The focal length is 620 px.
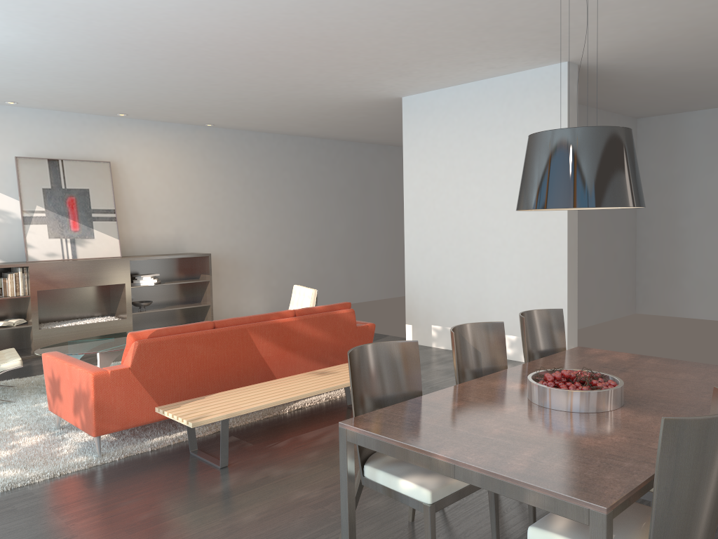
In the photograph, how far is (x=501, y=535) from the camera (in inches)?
121

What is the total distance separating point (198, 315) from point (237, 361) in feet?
16.4

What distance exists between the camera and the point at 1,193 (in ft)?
25.9

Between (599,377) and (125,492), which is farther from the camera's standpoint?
(125,492)

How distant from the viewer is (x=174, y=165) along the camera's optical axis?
9515mm

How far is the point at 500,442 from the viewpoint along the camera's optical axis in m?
2.37

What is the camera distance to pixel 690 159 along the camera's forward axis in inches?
372

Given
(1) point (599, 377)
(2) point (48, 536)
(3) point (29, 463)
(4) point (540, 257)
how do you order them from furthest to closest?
(4) point (540, 257)
(3) point (29, 463)
(2) point (48, 536)
(1) point (599, 377)

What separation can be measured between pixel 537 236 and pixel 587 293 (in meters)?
2.83

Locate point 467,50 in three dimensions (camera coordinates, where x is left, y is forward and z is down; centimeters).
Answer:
(-101, 581, -199)

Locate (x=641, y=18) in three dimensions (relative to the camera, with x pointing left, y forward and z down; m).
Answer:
(-2.26, 4.98, -1.96)

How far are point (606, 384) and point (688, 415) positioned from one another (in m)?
0.35

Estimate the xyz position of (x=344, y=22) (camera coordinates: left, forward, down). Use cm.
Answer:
(11, 493, -191)

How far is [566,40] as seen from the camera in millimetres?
5538

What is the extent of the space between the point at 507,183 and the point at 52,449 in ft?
16.5

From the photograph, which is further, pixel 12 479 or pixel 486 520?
pixel 12 479

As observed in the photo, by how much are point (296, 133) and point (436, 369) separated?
5.76m

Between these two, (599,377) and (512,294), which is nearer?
(599,377)

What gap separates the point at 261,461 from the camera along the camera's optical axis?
4.12 meters

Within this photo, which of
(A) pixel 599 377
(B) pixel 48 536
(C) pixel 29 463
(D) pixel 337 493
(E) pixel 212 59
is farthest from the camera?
(E) pixel 212 59

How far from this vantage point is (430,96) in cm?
757

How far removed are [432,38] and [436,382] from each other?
318 cm

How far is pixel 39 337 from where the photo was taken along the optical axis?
7630 mm
